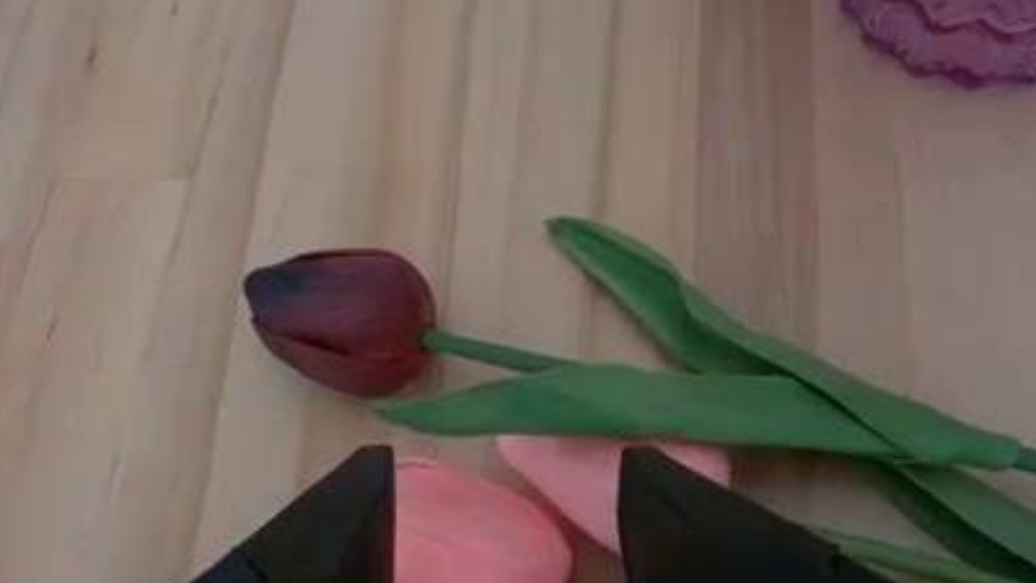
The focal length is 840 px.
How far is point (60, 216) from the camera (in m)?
0.245
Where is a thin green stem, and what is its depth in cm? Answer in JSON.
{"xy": [441, 340], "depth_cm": 19.8}
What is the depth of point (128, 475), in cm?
21.3
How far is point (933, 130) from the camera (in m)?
0.197
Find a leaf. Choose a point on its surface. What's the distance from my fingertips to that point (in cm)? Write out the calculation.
Where the fingertips would meet: pixel (521, 491), depth ≈ 11.0 cm
Leaf: pixel (641, 281), depth ≈ 19.7 cm
Ahead = object depth - fingertip depth = 19.7 - 11.0 = 8.7 cm
Right of the fingertips ≈ 3.6 cm
Down from the fingertips ≈ -3.4 cm
Total distance = sqrt(ahead^2 + right^2 + down^2) = sqrt(8.7^2 + 3.6^2 + (-3.4)^2) = 10.0 cm
